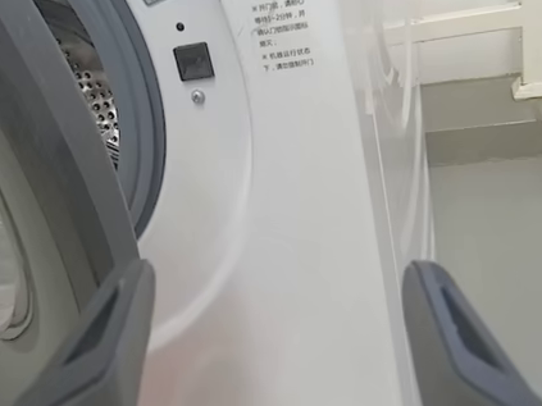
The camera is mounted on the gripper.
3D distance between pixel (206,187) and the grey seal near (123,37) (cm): 10.7
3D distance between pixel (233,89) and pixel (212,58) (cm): 2.2
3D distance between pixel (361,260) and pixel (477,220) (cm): 54.7
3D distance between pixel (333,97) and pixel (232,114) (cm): 6.6
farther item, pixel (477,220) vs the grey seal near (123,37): pixel (477,220)
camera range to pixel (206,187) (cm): 40.6
